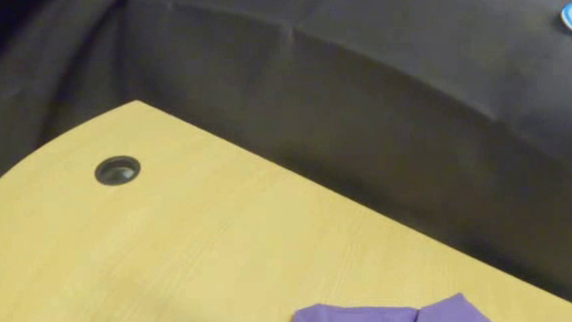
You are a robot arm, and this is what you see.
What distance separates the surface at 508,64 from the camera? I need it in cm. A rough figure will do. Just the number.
31
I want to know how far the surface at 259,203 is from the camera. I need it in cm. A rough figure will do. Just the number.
38
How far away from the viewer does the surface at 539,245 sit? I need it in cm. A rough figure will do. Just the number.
34
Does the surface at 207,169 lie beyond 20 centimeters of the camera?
yes
